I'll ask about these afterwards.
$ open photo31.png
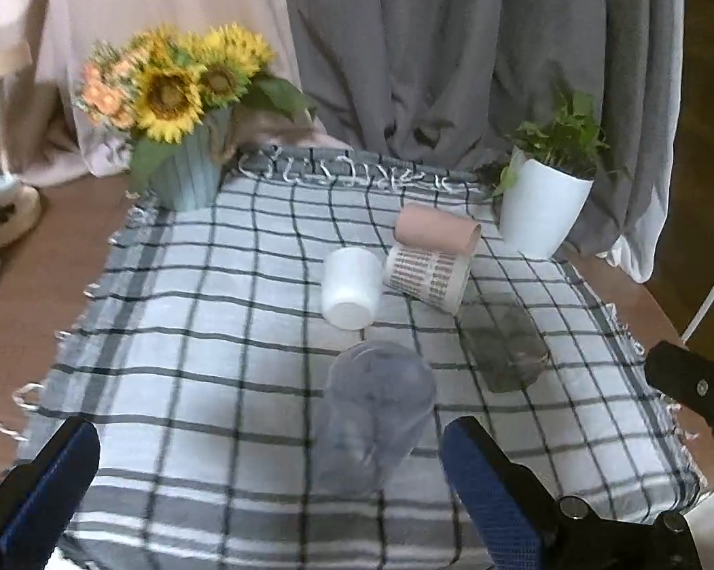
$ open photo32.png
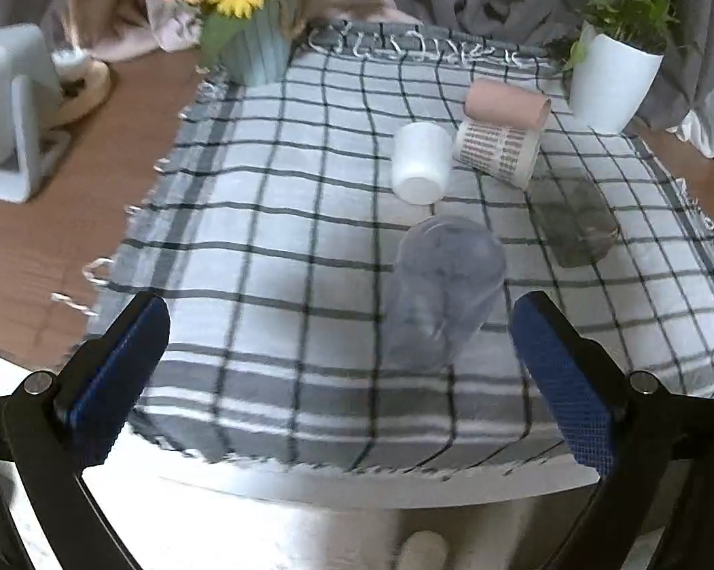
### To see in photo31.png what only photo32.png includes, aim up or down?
down

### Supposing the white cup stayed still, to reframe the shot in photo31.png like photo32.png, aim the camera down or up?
down

